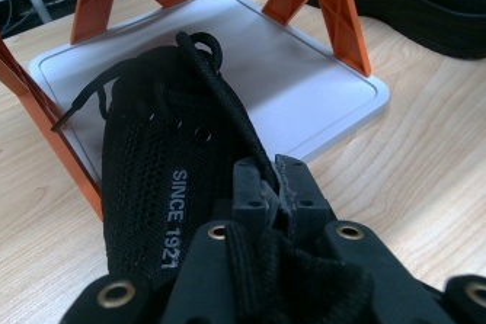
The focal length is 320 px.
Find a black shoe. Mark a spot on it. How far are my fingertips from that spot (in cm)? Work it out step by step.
Where the fingertips would meet: at (264, 182), depth ~ 11.2 cm
Black shoe: at (181, 134), depth ~ 14.2 cm
Ahead = object depth - fingertip depth = 14.2 - 11.2 = 3.0 cm
Right of the fingertips ~ -3.5 cm
Down from the fingertips ~ -2.0 cm
Straight-line distance = sqrt(ahead**2 + right**2 + down**2) = sqrt(3.0**2 + (-3.5)**2 + (-2.0)**2) = 5.0 cm
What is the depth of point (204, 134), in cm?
14.5
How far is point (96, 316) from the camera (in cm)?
5.7
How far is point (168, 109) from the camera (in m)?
0.141
